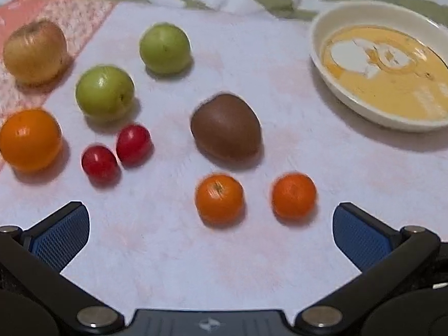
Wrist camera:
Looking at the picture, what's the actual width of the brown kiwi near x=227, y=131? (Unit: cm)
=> 5.4 cm
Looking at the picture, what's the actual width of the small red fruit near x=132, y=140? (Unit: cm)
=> 3.0 cm
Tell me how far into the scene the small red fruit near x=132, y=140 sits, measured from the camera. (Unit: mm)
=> 313 mm
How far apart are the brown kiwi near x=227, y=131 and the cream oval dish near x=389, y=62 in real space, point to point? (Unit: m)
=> 0.222 m
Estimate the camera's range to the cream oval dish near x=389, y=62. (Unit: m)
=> 0.395 m
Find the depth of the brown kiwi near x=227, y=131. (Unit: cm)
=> 30.4 cm
